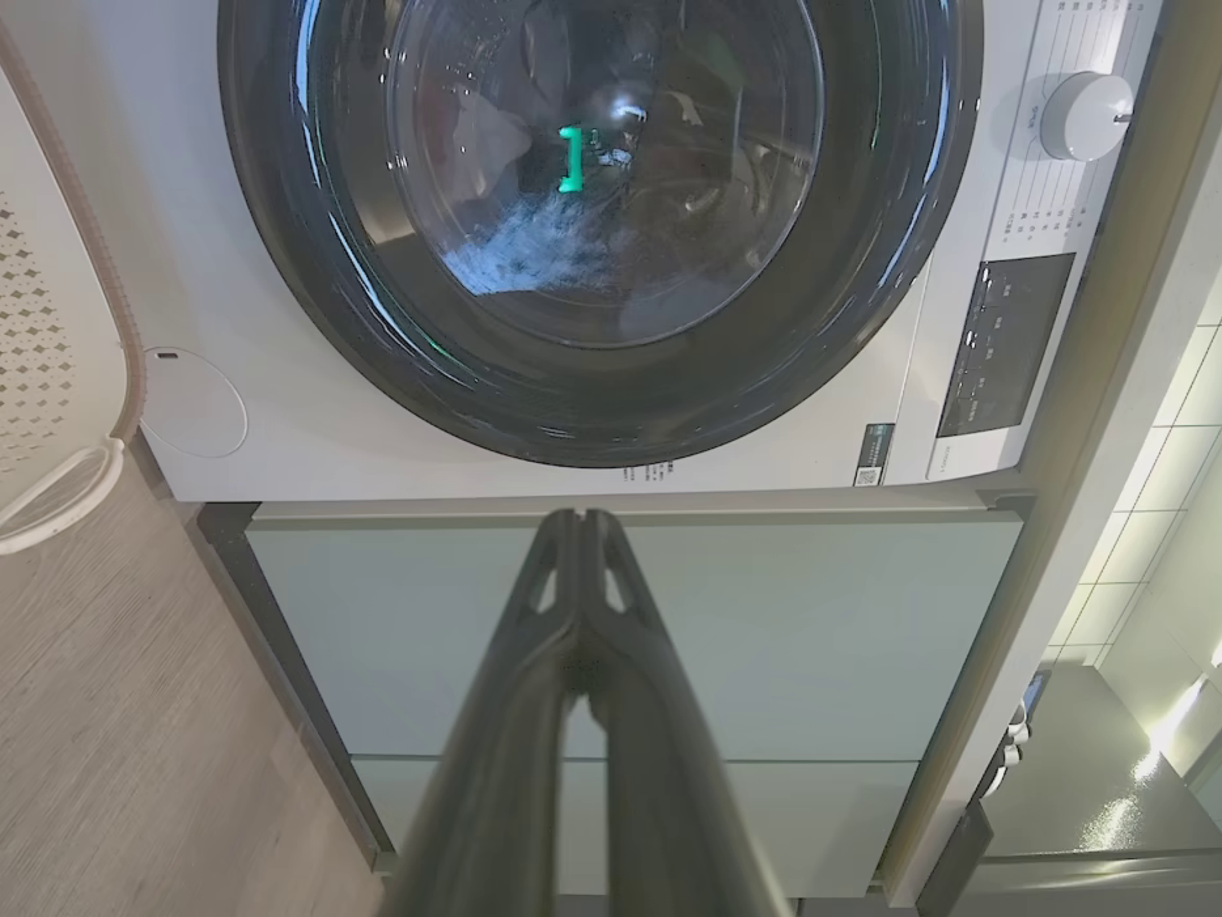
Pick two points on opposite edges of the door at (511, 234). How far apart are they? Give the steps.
Actual size ≈ 47.6 cm
Opposite edges: (259, 234), (940, 234)
Size in pixels = 940 - 259 = 681 px
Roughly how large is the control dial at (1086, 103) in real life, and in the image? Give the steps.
Actual size ≈ 5.8 cm
Opposite edges: (1079, 161), (1091, 71)
Size in pixels = √((1091 - 1079)² + (161 - 71)²) = 91 px
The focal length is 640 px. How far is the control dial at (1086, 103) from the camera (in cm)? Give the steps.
Distance = focal length · actual size / size in pixels = 640 · 5.8 / 91 = 40.8 cm
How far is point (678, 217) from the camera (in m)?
0.475
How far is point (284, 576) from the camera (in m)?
0.693
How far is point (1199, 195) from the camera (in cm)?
43.0
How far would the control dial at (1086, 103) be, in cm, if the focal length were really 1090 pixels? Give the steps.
Distance = focal length · actual size / size in pixels = 1090 · 5.8 / 91 = 69.5 cm
